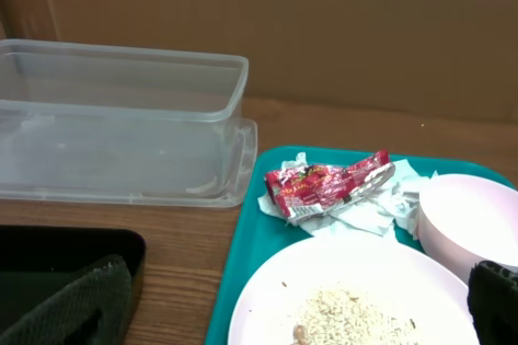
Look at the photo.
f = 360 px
Input: How far do the fingertips need to slide left or right to match up with the plate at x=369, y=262? Use cm.
Output: Right: 5.9 centimetres.
Input: Give the straight-line distance between the teal tray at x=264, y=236 and the tool tip. Use cm.
Output: About 24.2 centimetres.
Input: How much farther forward along the gripper's axis is the plate than the fingertips? Use cm.
Output: About 16.0 centimetres.
